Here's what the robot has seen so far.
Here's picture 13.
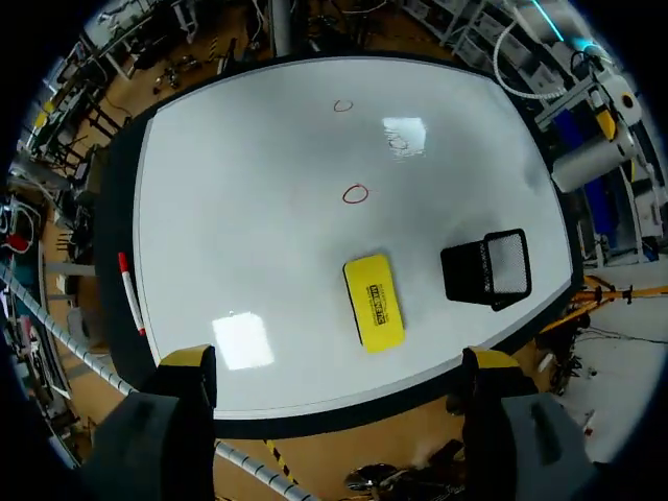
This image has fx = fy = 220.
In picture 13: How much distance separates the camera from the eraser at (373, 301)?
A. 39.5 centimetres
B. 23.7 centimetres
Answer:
B
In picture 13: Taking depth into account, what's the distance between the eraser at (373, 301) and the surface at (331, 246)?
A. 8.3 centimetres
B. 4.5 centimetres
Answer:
A
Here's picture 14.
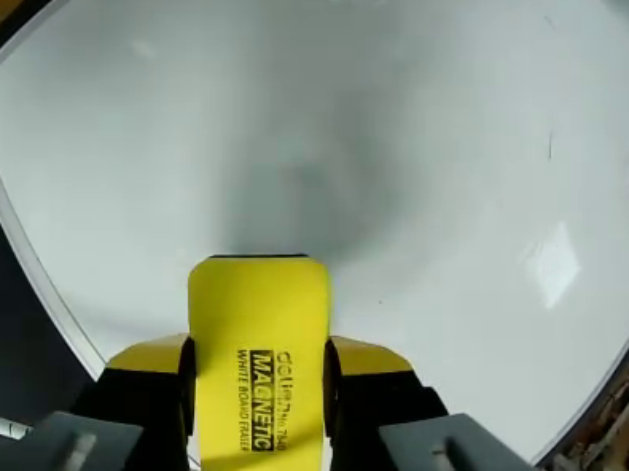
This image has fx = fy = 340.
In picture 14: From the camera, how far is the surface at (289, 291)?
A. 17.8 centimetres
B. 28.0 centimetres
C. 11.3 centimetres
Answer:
C
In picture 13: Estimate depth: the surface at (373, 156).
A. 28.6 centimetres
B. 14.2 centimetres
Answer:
A
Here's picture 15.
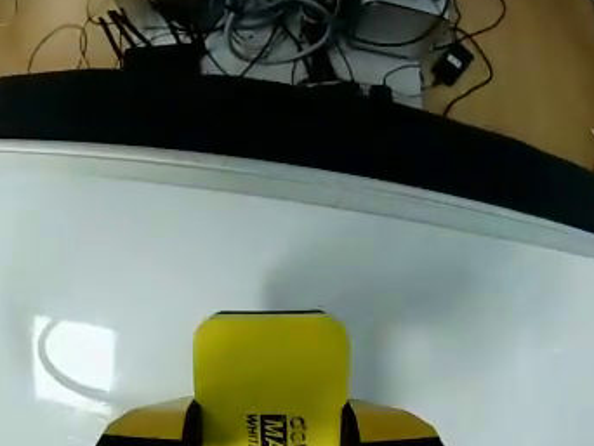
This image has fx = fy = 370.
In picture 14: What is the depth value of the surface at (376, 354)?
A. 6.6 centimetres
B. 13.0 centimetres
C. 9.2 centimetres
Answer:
C
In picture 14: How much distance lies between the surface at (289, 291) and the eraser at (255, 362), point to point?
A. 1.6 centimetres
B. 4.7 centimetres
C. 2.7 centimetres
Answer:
C
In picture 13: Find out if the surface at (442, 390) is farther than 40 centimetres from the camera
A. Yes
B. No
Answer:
B
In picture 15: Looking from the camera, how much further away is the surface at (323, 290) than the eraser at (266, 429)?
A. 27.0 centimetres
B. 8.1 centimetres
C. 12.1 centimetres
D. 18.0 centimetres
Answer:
B
